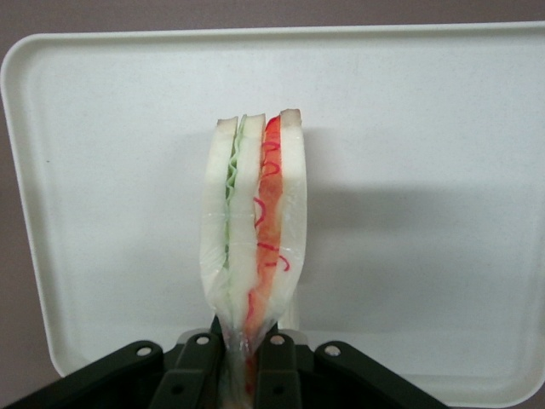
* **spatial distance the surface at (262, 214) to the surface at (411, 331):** 18.3 cm.
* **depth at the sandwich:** 13.5 cm.
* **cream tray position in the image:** (426, 170)
